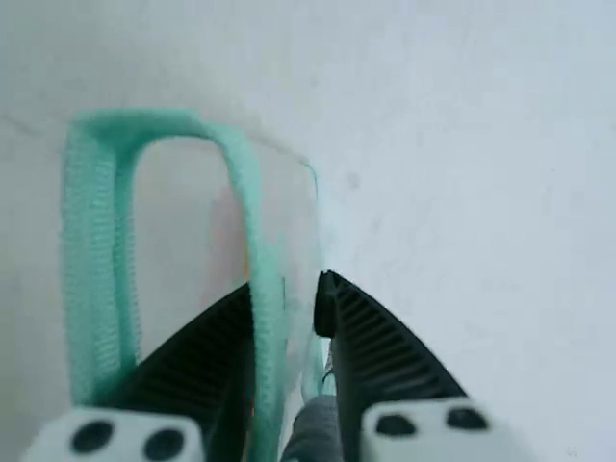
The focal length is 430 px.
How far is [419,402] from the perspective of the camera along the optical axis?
85 millimetres

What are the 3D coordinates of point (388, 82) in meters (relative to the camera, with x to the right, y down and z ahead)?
(0.047, -0.099, 0.290)

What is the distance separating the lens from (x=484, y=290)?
0.308 metres

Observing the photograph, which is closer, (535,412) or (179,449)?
(179,449)

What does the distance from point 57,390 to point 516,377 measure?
310 mm

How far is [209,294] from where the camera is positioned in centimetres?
28.0

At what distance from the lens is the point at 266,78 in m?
0.279

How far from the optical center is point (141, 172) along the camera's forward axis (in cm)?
27.0

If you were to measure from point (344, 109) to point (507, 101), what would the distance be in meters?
0.115

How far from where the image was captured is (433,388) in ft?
0.291

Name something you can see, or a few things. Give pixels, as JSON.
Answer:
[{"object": "teal band", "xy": [265, 319]}]

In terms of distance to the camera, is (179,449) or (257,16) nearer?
(179,449)

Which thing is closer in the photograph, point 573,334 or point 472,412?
point 472,412

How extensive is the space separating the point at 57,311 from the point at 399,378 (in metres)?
0.250

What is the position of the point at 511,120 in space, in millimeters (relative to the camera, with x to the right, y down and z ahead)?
(134, -77, 303)

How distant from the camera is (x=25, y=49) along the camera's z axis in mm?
258

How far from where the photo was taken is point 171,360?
94 mm

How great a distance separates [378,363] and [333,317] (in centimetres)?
2.7
